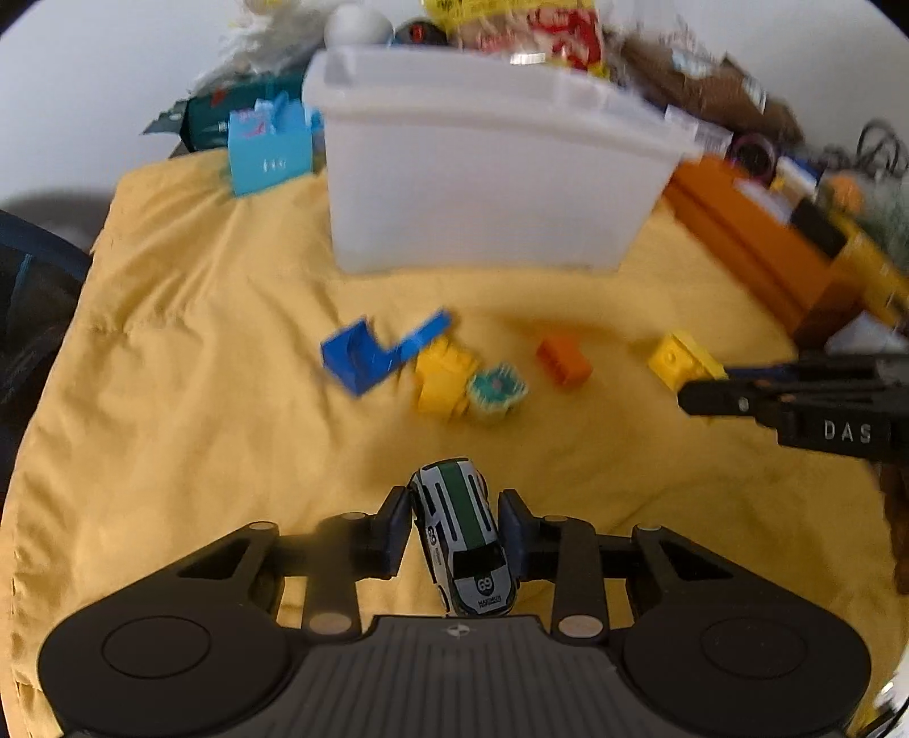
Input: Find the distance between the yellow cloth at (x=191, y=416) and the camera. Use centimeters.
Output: about 19.4 centimeters
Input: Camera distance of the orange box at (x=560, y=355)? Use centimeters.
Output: about 24.5 centimeters
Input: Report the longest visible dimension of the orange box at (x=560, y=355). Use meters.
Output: about 0.035 meters
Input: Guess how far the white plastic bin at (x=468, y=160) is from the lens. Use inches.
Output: about 8.8 inches
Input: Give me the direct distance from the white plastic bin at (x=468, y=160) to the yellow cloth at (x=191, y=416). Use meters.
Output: about 0.214 meters
